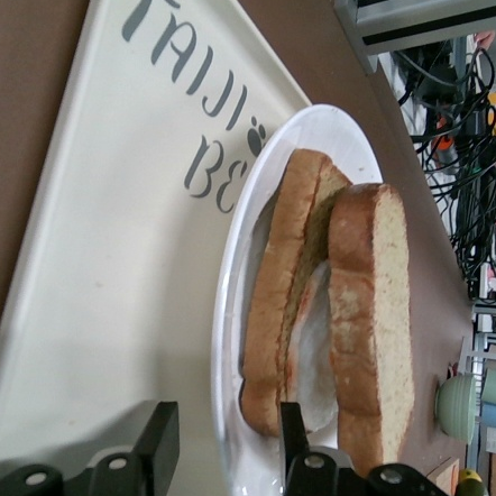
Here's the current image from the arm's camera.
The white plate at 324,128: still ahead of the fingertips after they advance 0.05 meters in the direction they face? Yep.
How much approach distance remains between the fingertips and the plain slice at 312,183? 33 millimeters.
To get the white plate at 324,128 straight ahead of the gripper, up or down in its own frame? Up.
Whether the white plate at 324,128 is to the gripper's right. Yep.
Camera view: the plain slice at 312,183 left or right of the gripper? Right.
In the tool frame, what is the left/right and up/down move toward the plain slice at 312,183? Right 35 millimeters / up 94 millimeters.
